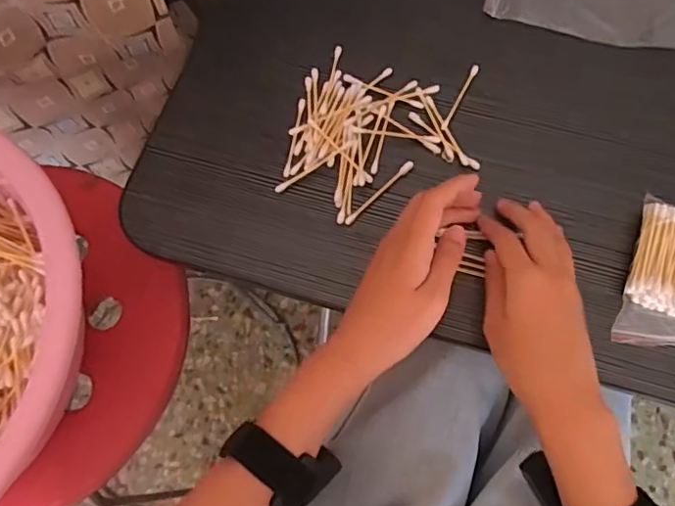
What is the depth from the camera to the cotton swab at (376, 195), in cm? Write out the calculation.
Opposite edges: (346, 225), (412, 162)
True span across the view ~ 7.0 cm
Span in the image = sqrt((412 - 346)**2 + (225 - 162)**2) = 91 px
Focal length ~ 560 px
Distance from the camera = focal length * true span / span in the image = 560 * 7.0 / 91 = 43.1 cm
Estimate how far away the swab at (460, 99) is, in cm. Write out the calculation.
Opposite edges: (477, 65), (444, 128)
True span across the view ~ 5.8 cm
Span in the image = sqrt((477 - 444)**2 + (128 - 65)**2) = 71 px
Distance from the camera = focal length * true span / span in the image = 560 * 5.8 / 71 = 45.7 cm
